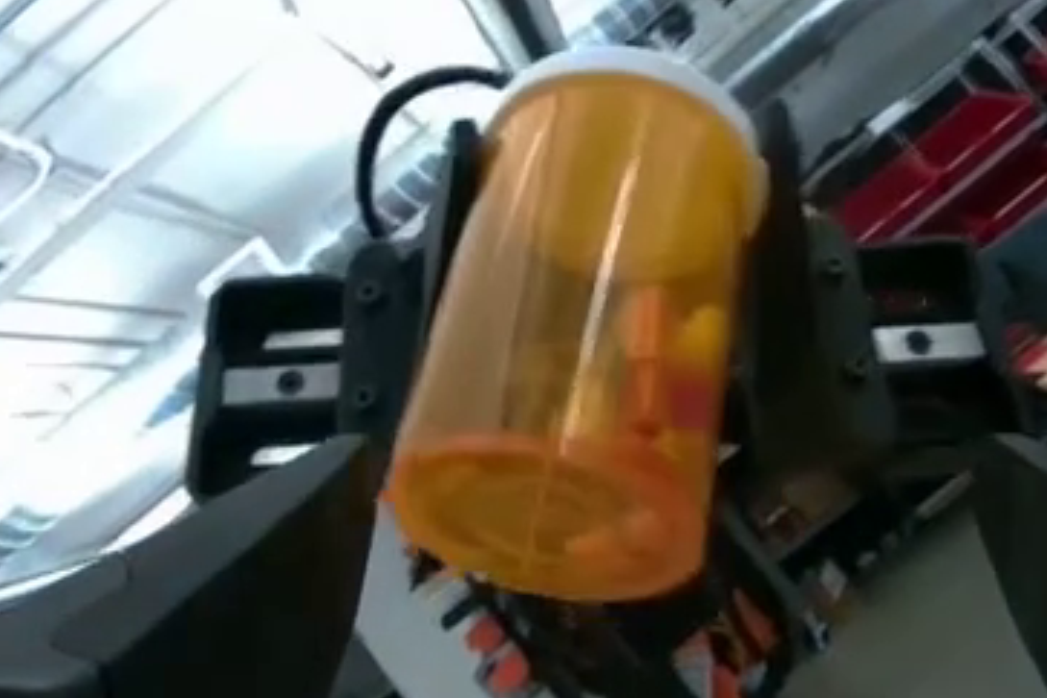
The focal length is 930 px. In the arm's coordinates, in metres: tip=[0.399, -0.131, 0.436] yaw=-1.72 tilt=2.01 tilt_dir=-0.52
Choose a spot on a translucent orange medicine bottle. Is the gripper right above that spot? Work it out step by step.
Translucent orange medicine bottle: pixel (552, 488)
Where the gripper would land: (672, 469)
Offset right in the picture ≈ -0.013 m
Offset up in the picture ≈ 0.000 m
Picture right, in the arm's axes = (cos(yaw), sin(yaw)) = (cos(-1.72), sin(-1.72)) = (-0.149, -0.989)
Picture up, in the arm's axes = (-sin(yaw), cos(yaw)) = (0.989, -0.149)
Move = offset right × picture right + offset up × picture up = -0.013 × (-0.149, -0.989) + 0.000 × (0.989, -0.149) = (0.002, 0.013) m
New position = tip + move = (0.399, -0.131) + (0.002, 0.013) = (0.401, -0.118) m
Distance to move = √(0.002² + 0.013²) = 0.013 m
Lined up (within 0.02 m)? 0.013 < 0.02, so yes
